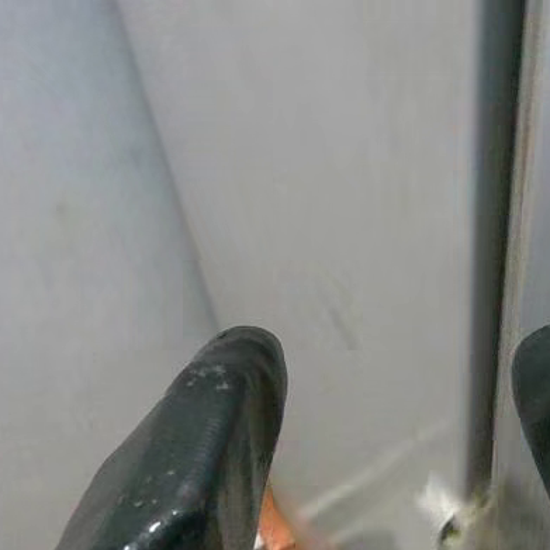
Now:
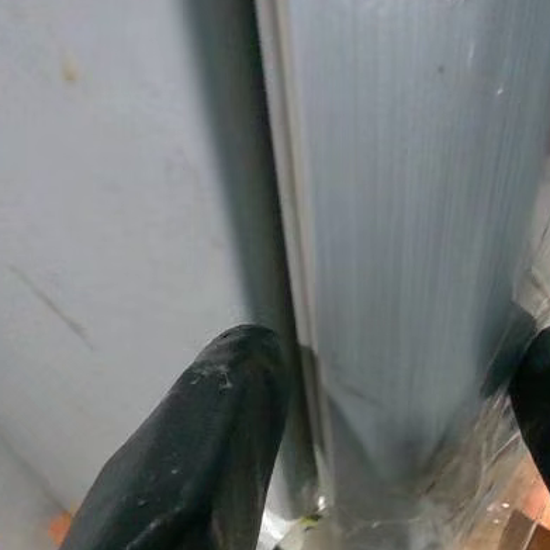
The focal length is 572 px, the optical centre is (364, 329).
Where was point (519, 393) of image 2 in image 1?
on the gripper
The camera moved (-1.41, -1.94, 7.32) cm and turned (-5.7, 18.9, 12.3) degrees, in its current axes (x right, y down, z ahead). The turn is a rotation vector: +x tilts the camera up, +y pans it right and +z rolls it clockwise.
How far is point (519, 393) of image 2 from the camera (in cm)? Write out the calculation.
In image 1: it moves with the camera, so can't triangulate
Depth by eye ~ 9.5 cm
